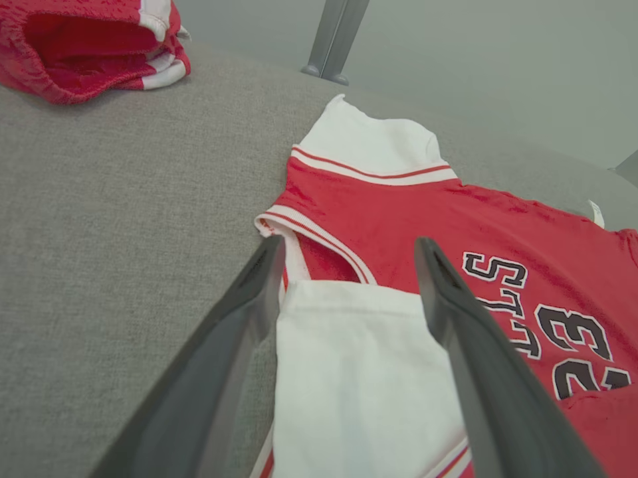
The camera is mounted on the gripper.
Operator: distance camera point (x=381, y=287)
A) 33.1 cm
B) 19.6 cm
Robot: B) 19.6 cm
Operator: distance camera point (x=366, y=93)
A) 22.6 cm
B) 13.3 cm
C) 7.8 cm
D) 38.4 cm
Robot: D) 38.4 cm
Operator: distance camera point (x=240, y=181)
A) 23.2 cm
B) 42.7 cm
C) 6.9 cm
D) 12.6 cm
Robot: A) 23.2 cm
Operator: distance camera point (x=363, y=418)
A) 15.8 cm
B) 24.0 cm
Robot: A) 15.8 cm
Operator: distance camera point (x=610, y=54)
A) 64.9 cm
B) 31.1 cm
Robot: A) 64.9 cm
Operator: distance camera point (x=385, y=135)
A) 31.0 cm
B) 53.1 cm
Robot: A) 31.0 cm
